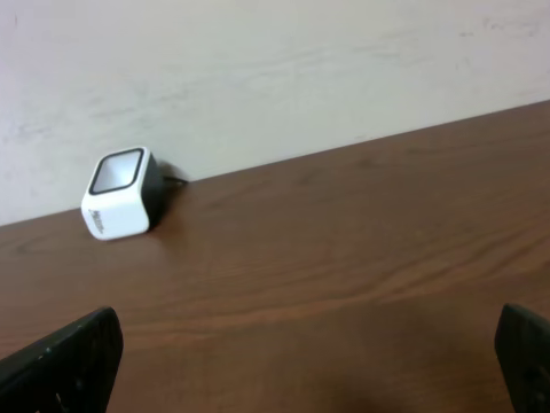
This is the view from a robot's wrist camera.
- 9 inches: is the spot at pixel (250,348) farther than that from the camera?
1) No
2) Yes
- 2) Yes
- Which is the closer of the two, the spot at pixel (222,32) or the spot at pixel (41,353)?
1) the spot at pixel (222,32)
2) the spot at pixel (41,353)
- 2) the spot at pixel (41,353)
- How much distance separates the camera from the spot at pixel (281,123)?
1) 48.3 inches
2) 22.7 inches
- 2) 22.7 inches
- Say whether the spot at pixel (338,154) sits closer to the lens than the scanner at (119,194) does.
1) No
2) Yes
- 1) No
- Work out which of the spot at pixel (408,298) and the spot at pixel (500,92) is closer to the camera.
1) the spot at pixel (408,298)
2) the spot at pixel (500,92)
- 1) the spot at pixel (408,298)
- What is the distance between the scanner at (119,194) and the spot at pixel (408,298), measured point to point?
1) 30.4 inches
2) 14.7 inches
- 2) 14.7 inches
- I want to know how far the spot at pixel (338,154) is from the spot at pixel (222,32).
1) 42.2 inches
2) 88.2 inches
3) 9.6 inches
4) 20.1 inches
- 3) 9.6 inches
